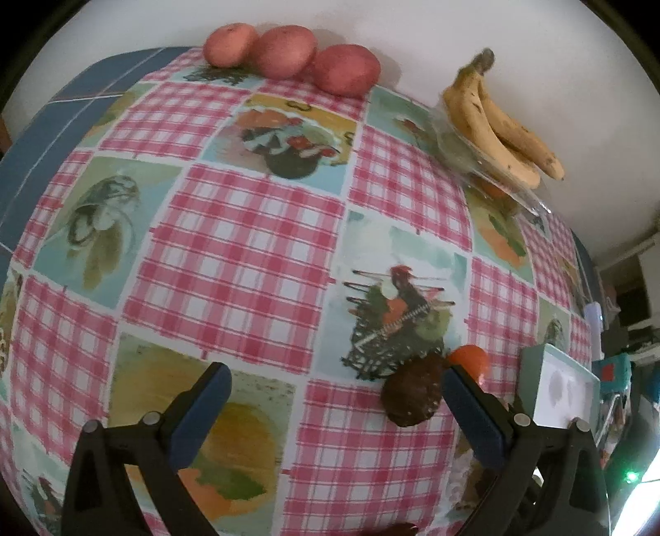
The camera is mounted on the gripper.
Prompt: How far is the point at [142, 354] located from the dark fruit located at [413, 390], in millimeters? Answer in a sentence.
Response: As the crow flies, the point at [142, 354] to the dark fruit located at [413, 390] is 157mm.

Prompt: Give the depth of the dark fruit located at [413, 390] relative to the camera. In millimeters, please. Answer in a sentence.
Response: From where the picture was taken, the dark fruit located at [413, 390] is about 129mm away.

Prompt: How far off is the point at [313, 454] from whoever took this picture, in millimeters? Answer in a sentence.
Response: The depth of the point at [313, 454] is 128mm.

